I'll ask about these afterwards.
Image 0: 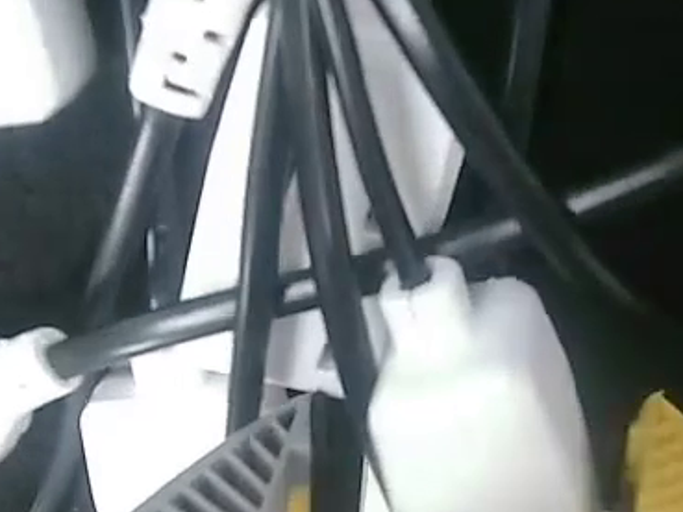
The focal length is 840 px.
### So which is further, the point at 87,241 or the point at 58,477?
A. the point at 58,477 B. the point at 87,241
A.

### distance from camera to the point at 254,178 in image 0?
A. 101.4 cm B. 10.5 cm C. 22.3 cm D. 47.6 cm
B.

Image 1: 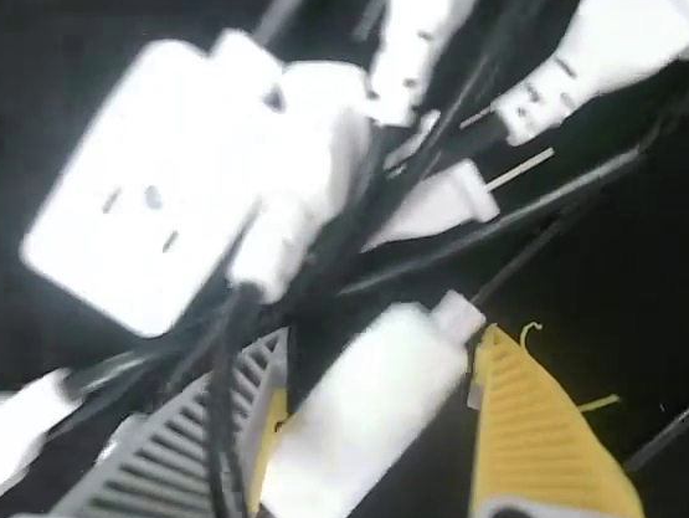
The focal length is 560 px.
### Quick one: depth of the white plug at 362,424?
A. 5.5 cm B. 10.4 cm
B.

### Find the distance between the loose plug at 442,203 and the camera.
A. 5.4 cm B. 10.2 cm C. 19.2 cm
B.

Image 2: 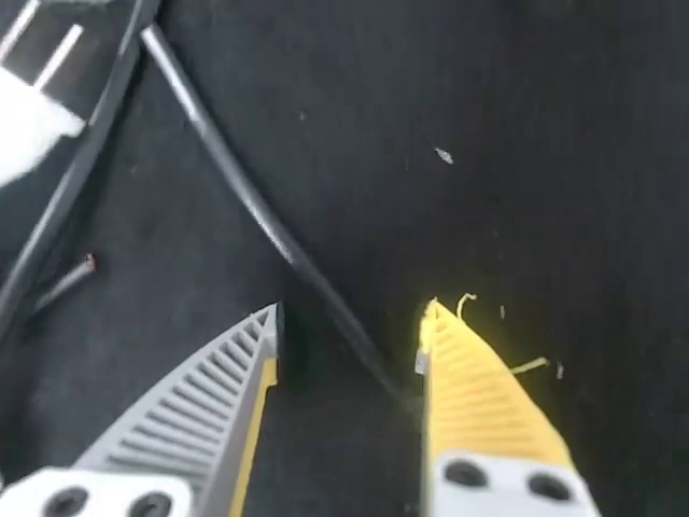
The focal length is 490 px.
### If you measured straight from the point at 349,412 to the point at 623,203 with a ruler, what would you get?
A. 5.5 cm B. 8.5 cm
B.

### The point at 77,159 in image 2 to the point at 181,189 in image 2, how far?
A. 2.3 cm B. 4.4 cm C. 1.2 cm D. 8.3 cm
A.

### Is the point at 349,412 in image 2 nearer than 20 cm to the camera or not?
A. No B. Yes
B.

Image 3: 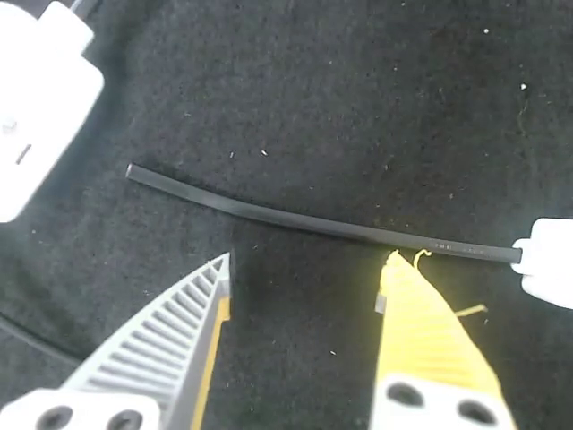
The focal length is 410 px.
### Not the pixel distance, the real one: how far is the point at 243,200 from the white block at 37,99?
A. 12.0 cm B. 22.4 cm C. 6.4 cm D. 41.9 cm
C.

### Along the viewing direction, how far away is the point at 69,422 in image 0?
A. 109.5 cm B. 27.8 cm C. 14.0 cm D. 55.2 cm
C.

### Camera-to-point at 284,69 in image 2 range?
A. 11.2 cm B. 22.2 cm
A.

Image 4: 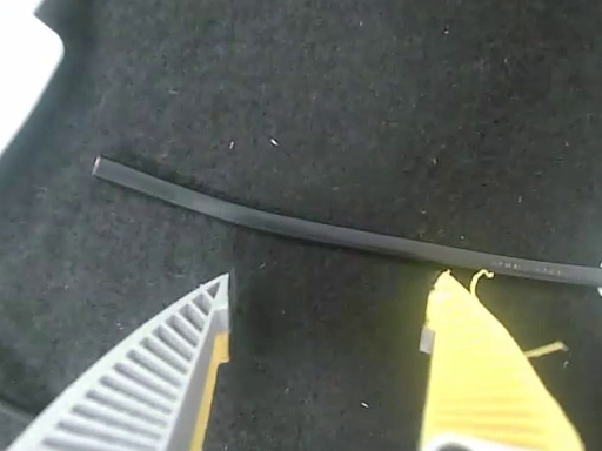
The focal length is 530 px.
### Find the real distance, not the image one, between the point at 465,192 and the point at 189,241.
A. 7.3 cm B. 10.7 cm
A.

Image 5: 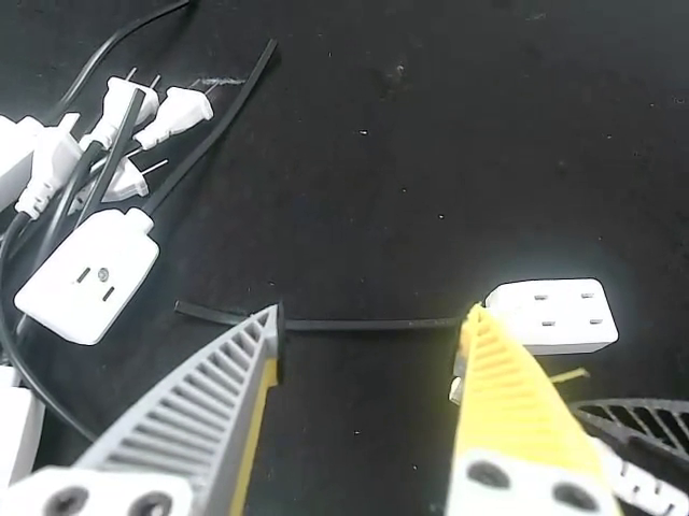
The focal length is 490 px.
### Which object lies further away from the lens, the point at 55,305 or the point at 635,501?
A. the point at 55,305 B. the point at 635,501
A.

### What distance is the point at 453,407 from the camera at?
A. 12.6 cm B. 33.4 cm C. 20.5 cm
C.

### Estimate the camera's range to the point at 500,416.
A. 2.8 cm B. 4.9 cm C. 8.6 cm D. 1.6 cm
C.

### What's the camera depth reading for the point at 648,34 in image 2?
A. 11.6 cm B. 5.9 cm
A.

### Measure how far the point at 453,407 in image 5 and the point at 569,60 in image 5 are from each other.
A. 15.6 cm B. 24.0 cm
B.

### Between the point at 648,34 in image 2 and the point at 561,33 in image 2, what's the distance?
2.2 cm.

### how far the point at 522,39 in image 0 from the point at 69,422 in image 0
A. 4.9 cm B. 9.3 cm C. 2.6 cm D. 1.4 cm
B.

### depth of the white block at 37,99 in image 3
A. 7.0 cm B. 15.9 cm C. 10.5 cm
C.

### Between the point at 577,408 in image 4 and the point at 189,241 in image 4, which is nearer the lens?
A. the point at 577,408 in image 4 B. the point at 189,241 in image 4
B.

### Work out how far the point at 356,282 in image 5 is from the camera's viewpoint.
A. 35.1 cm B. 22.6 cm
B.

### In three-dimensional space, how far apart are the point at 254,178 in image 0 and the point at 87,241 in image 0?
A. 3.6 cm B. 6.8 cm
A.

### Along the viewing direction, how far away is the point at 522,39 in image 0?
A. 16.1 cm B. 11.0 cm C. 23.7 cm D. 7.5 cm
B.

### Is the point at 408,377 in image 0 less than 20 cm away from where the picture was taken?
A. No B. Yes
B.

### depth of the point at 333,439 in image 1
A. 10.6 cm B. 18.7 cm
A.

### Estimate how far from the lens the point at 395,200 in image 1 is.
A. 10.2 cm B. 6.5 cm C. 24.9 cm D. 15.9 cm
A.

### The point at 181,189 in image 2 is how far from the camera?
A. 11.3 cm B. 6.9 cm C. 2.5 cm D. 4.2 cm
A.

